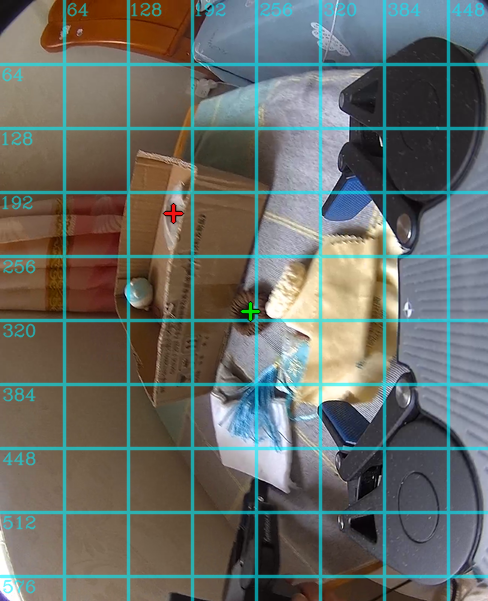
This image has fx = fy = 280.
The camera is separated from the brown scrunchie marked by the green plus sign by 10.7 in.
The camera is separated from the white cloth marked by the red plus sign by 12.8 in.
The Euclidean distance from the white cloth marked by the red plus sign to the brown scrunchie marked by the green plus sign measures 6.5 in.
